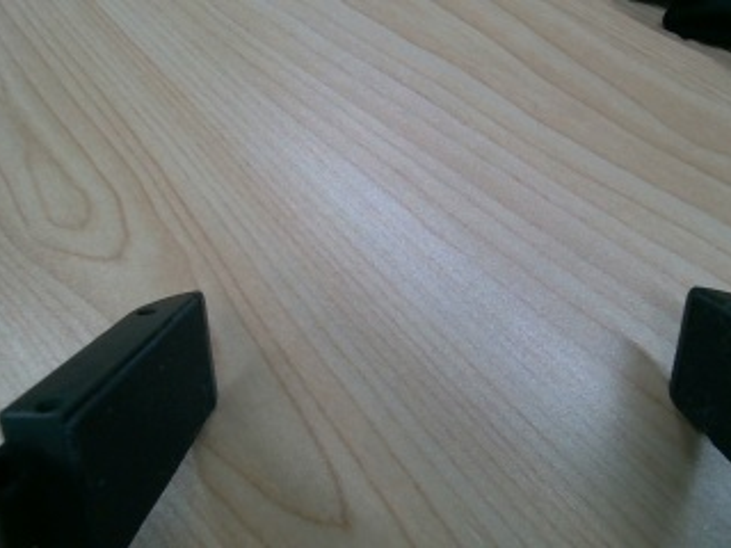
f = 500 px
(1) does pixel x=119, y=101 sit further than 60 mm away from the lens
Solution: Yep.
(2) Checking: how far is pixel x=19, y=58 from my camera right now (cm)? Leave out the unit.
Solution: 14.9
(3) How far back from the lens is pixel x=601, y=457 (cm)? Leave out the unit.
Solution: 9.1
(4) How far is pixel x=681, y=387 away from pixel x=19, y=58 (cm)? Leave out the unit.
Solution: 18.8
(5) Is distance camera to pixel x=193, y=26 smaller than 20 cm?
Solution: Yep.
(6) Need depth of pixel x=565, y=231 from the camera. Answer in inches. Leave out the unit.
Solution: 4.5
